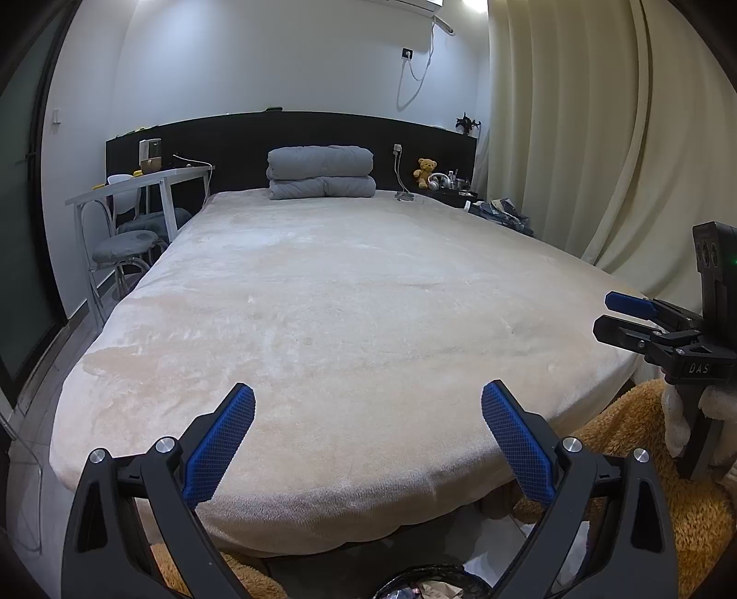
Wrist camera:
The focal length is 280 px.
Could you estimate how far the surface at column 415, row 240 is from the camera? 78.6 cm
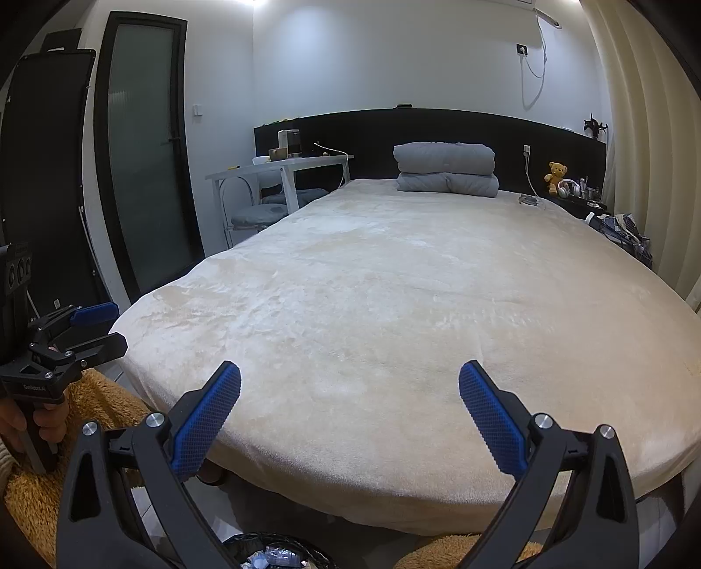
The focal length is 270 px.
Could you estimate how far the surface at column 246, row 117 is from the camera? 191.5 cm
